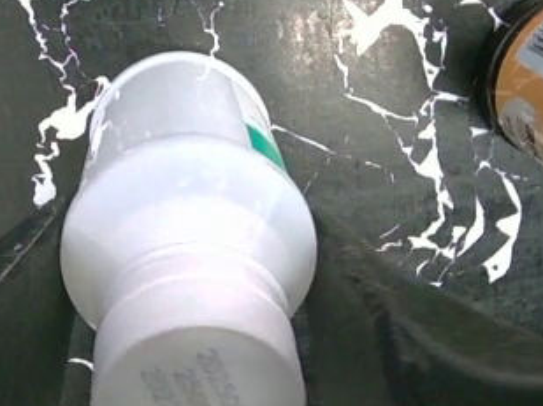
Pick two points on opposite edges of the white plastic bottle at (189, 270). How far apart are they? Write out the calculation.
True span ≈ 4.3 cm
Endpoints: (62, 270), (313, 270)
Span in the image = 313 - 62 = 251 px
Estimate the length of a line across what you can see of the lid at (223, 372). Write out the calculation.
True span ≈ 2.8 cm
Endpoints: (94, 372), (301, 372)
Span in the image = 301 - 94 = 207 px
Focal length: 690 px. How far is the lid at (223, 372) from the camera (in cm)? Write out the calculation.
Depth = focal length × true span / span in the image = 690 × 2.8 / 207 = 9.3 cm
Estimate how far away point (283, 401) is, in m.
0.094
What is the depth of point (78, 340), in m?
0.203
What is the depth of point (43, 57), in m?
0.173
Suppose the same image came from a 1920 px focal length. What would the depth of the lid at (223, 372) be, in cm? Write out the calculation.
Depth = focal length × true span / span in the image = 1920 × 2.8 / 207 = 26.0 cm
